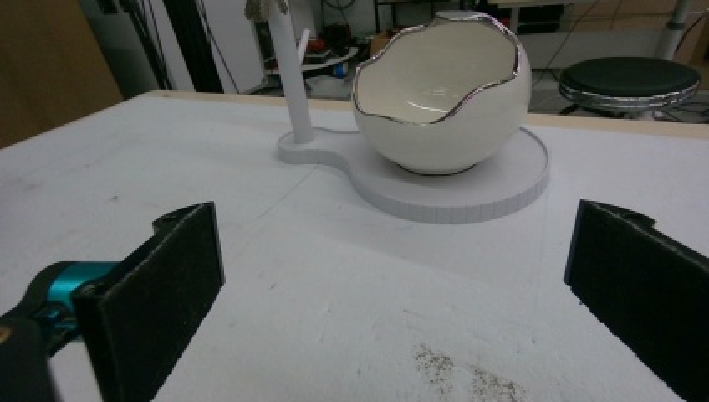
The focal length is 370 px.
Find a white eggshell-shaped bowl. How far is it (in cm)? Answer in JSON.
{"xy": [442, 91], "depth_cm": 31.2}
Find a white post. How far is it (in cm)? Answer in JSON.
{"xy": [280, 20], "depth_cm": 30.1}
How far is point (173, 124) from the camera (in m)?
0.50
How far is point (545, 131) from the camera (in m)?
0.35
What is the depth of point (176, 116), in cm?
53.1
